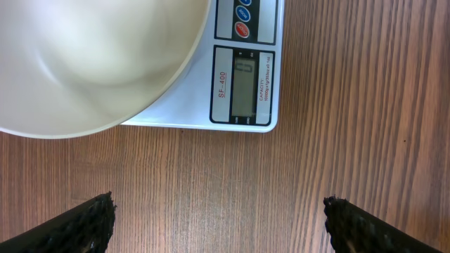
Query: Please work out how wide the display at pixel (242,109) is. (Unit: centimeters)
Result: About 1.9 centimeters.
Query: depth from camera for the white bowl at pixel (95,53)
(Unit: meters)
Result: Approximately 0.179 meters.
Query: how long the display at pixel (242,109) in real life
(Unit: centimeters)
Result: 5.1 centimeters or so.
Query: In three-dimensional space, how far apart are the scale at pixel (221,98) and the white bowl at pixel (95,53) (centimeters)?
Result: Around 10.6 centimeters.
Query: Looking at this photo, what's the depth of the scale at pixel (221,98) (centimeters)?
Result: Maybe 20.1 centimeters.
